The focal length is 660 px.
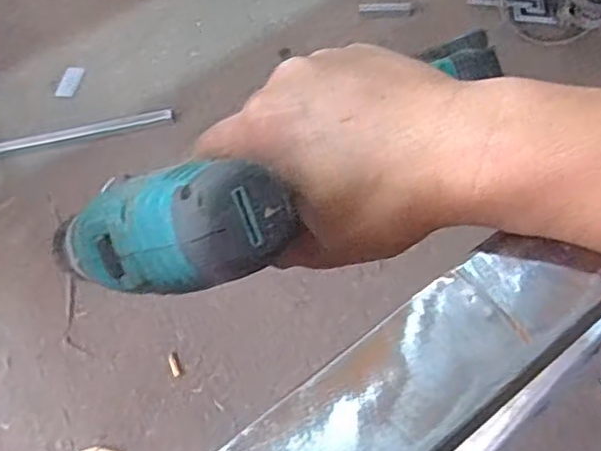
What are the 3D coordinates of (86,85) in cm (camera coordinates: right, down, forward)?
(-44.2, -29.5, 142.3)

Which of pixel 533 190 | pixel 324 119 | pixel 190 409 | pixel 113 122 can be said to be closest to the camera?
pixel 533 190

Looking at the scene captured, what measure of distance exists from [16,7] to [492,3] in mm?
1100

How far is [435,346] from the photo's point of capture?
0.235 metres

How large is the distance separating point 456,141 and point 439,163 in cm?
1.0

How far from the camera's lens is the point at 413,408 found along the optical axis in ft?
0.734

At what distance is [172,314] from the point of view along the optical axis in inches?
42.44

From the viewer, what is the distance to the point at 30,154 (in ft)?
4.302

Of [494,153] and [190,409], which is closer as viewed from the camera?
[494,153]

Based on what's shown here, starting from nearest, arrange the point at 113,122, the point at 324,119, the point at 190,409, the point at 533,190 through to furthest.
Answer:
the point at 533,190
the point at 324,119
the point at 190,409
the point at 113,122

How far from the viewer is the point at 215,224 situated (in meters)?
0.219

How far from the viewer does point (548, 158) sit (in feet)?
0.730

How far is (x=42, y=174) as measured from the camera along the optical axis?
126.1cm

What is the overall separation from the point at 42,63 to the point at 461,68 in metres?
1.361

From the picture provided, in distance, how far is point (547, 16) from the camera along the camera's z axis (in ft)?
4.324

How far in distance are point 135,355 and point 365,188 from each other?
2.907 feet

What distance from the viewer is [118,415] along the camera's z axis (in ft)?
3.332

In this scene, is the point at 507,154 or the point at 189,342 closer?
the point at 507,154

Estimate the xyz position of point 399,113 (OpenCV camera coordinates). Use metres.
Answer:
(0.039, -0.043, 0.248)

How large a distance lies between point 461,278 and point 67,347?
0.953 metres

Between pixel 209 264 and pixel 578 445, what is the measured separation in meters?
0.855

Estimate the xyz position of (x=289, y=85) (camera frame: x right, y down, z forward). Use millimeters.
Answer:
(-3, -56, 263)
